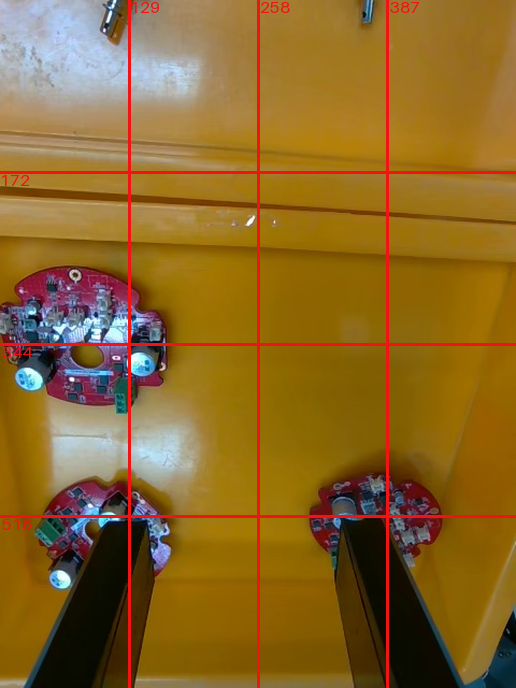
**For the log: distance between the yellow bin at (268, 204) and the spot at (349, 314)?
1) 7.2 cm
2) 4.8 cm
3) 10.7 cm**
3

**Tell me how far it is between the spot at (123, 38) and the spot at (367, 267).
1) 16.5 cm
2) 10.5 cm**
1

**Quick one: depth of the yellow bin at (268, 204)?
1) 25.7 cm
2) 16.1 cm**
2

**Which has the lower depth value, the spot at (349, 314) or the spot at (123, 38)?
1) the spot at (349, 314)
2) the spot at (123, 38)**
2

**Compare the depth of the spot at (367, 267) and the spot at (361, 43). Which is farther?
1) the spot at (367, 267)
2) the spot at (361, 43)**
1

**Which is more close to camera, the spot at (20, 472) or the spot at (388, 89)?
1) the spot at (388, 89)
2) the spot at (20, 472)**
1

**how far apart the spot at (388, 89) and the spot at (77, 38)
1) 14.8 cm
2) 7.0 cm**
1

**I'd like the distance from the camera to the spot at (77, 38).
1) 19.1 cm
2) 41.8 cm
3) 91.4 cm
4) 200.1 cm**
1

